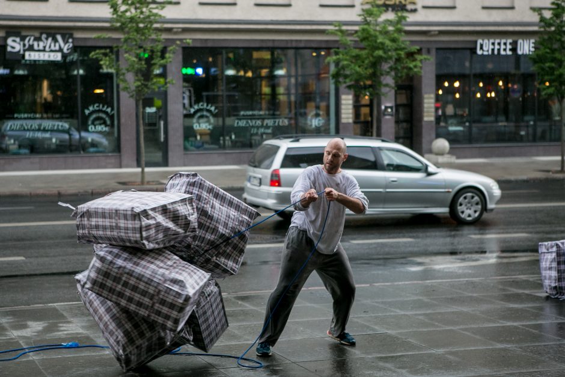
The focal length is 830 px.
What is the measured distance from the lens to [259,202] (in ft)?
49.8

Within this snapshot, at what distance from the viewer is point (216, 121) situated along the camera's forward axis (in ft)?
97.3

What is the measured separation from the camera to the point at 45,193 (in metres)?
21.9

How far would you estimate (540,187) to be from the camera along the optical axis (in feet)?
77.1

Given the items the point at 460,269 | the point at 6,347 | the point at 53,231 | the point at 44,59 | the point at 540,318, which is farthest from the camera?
the point at 44,59

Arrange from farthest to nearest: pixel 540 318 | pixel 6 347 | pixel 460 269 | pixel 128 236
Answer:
pixel 460 269
pixel 540 318
pixel 6 347
pixel 128 236

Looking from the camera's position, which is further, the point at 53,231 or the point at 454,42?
the point at 454,42

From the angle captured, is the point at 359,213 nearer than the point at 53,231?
Yes

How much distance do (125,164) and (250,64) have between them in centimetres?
573

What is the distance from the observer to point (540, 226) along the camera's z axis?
1541 cm

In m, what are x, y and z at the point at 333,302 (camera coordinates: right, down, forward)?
(0.44, 0.97, 7.09)

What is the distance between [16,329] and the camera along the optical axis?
752 cm

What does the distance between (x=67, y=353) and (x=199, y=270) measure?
5.25ft

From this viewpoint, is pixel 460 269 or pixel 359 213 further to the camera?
pixel 460 269

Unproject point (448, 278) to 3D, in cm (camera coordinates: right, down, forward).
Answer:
(212, 115, 1066)

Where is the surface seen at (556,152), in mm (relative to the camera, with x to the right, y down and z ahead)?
(11035, -1454, 33562)

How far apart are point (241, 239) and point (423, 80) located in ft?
86.5

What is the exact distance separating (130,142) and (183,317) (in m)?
23.6

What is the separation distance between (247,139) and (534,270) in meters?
19.7

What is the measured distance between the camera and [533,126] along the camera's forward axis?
3331cm

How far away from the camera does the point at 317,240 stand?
677 centimetres

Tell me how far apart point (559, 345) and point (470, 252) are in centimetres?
578

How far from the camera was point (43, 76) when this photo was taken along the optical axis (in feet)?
90.8
